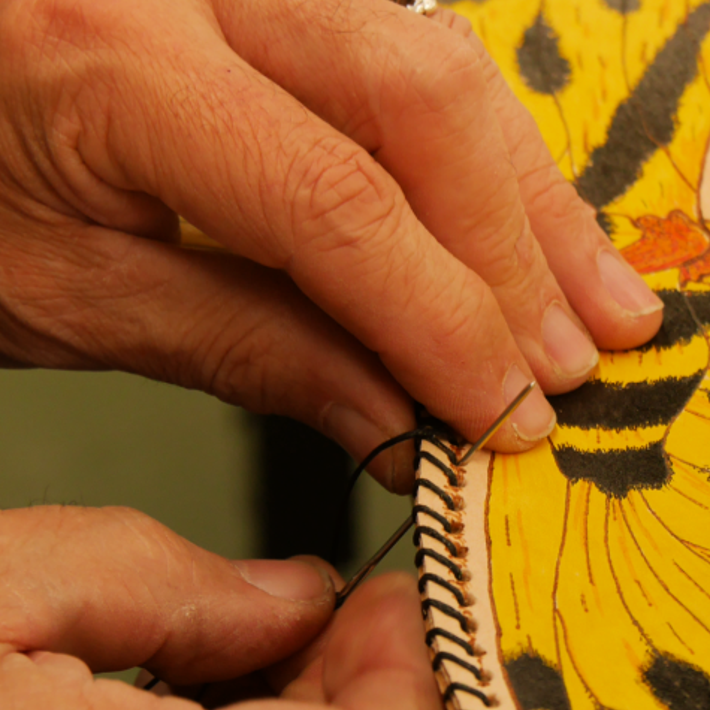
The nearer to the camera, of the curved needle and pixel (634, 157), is the curved needle.
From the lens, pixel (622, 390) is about 211 mm away.
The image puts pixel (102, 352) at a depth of 217 mm.
